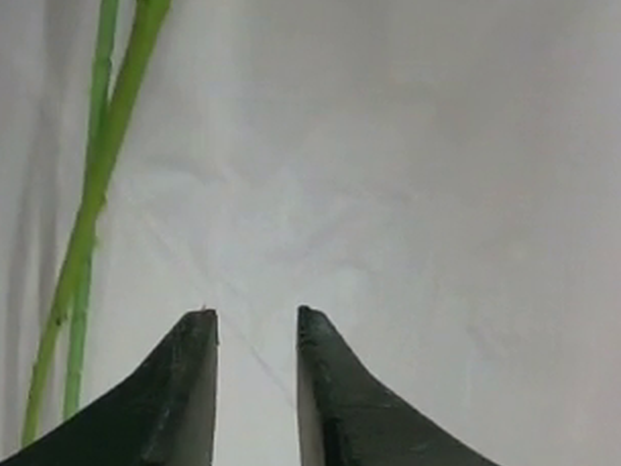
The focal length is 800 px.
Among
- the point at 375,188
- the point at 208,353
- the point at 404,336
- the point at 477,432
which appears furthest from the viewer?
the point at 477,432

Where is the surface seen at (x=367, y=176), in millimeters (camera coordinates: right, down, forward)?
(19, -19, 272)

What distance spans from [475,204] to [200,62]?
4.44 inches

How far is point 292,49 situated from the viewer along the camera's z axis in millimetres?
248

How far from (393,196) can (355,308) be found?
0.04 meters

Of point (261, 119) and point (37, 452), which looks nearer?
point (37, 452)

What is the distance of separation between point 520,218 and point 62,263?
6.55 inches

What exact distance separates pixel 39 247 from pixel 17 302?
0.77 inches

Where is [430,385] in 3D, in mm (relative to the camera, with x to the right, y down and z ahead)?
(46, 59, 311)

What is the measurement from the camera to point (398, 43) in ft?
0.85

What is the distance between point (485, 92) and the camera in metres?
0.28

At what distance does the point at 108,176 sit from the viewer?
0.701 ft

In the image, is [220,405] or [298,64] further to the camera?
[220,405]

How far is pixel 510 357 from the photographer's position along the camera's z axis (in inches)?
12.56

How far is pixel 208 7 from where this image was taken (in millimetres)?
235

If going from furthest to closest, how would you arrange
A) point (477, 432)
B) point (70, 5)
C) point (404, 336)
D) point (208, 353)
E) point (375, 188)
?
1. point (477, 432)
2. point (404, 336)
3. point (375, 188)
4. point (70, 5)
5. point (208, 353)

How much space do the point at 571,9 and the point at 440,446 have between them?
0.23 metres

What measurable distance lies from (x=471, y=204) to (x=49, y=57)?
153 millimetres

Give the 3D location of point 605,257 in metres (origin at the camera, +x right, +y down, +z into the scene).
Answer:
(0.114, 0.009, 0.318)

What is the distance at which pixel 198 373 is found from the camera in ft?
0.36

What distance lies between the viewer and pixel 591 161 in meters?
0.30

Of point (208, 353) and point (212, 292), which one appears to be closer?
point (208, 353)

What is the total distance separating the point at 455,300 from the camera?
0.30 metres
